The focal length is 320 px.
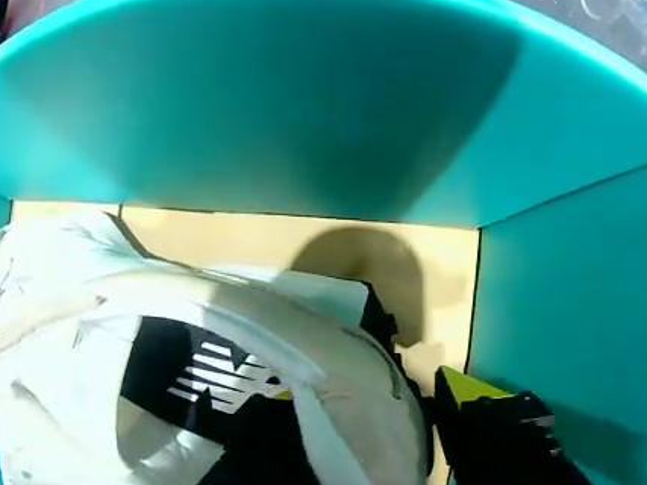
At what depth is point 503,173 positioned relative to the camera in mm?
82

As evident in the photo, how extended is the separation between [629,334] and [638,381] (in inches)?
0.54

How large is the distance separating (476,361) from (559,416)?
0.070 meters

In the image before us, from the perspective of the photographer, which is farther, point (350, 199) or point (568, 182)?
point (350, 199)

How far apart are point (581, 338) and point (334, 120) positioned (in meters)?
0.097

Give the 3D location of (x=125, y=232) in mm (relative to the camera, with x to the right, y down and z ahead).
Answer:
(-120, -7, 165)

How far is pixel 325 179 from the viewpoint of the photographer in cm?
10.8

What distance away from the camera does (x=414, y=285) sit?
6.29 inches

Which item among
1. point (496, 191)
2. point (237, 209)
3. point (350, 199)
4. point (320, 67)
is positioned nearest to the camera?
point (320, 67)

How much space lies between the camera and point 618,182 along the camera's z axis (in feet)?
0.204

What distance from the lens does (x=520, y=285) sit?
0.115 meters

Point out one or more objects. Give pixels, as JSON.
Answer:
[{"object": "pale shoe", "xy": [202, 367]}]

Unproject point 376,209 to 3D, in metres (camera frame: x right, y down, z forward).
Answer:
(0.023, -0.014, 0.140)

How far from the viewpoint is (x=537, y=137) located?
0.192 feet

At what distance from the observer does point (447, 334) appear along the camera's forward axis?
0.158m

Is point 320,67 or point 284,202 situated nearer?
point 320,67

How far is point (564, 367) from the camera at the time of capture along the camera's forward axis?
0.259ft

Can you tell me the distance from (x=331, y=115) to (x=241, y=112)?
0.068 ft
